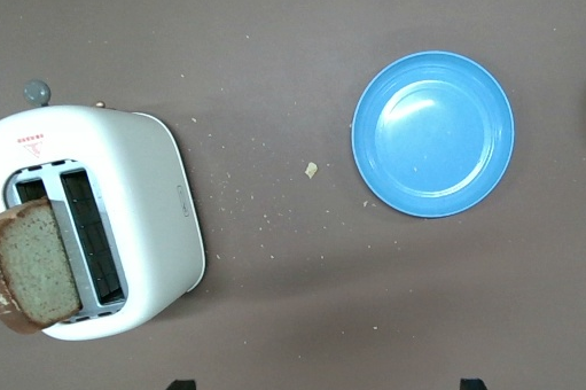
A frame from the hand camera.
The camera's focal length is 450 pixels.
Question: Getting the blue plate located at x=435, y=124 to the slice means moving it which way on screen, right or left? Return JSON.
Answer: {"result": "left"}

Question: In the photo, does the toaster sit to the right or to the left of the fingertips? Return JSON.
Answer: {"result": "left"}

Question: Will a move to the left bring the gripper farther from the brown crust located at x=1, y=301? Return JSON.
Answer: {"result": false}

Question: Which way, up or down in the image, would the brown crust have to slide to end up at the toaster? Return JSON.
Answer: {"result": "up"}

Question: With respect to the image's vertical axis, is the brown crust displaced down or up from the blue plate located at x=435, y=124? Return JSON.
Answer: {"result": "down"}

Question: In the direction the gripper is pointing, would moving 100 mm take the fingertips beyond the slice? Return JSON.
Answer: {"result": false}

